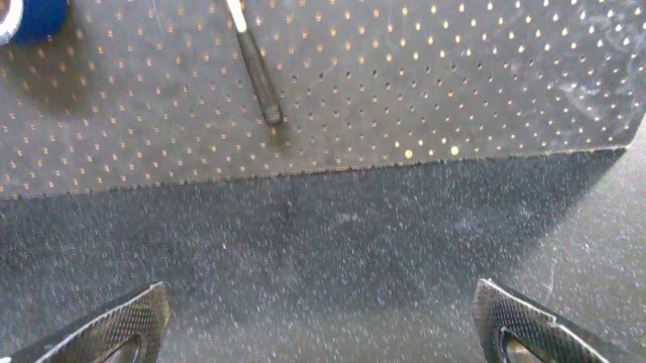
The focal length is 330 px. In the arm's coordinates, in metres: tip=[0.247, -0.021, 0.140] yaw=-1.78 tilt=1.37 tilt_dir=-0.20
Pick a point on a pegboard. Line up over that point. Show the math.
Pegboard: pixel (418, 81)
Spot straight below the gripper: below the picture
Offset right in the picture ~ 0.088 m
Offset up in the picture ~ 0.261 m
Picture right, in the arm's axes = (cos(yaw), sin(yaw)) = (cos(-1.78), sin(-1.78)) = (-0.208, -0.978)
Picture up, in the arm's axes = (-sin(yaw), cos(yaw)) = (0.978, -0.208)
Move = offset right * picture right + offset up * picture up = 0.088 * (-0.208, -0.978) + 0.261 * (0.978, -0.208) = (0.237, -0.140) m
New position = tip + move = (0.247, -0.021) + (0.237, -0.140) = (0.484, -0.161) m
Length of the move = sqrt(0.237**2 + (-0.140)**2) = 0.275 m
Lined up before moving (within 0.02 m)? 0.275 >= 0.02, so no
